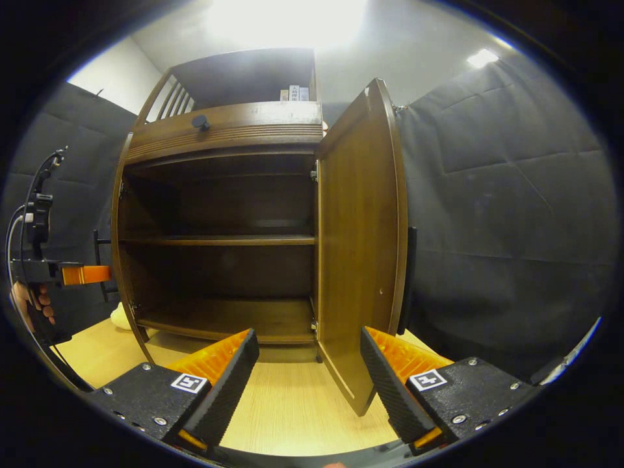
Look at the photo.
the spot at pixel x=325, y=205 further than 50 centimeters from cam Nope
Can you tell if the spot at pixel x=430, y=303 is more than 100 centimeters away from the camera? Nope
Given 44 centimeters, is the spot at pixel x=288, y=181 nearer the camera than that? Nope
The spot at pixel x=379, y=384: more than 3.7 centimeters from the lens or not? Yep
